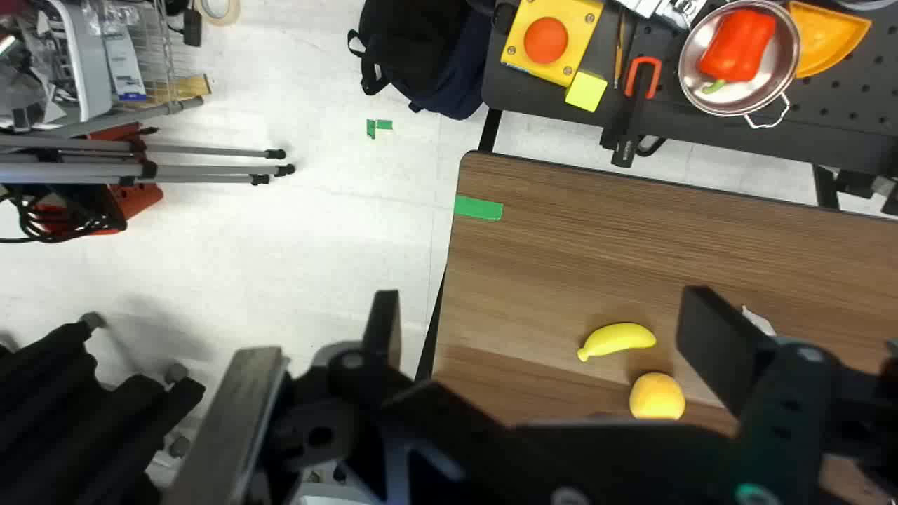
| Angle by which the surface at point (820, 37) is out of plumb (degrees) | 89 |
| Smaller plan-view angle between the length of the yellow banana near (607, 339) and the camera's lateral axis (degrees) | 22 |
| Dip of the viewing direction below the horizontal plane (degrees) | 62 |
